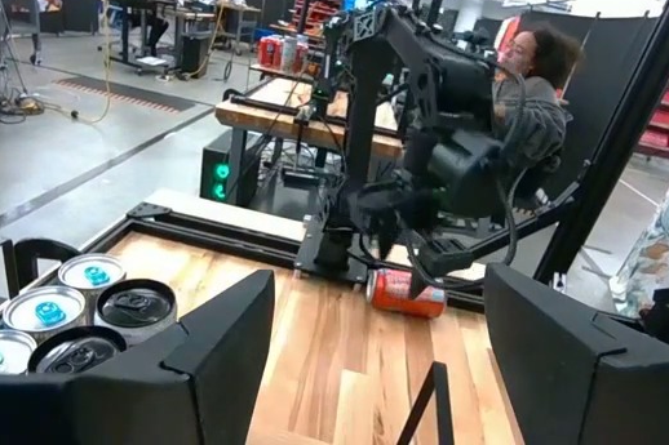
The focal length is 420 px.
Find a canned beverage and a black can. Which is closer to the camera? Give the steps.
Canned beverage: pixel (388, 285), depth ≈ 67.0 cm
Black can: pixel (87, 346), depth ≈ 26.5 cm
Depths: 26.5 < 67.0
Answer: black can
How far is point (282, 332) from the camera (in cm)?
59.8
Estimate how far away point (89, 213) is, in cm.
239.2
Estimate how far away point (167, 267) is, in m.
0.680
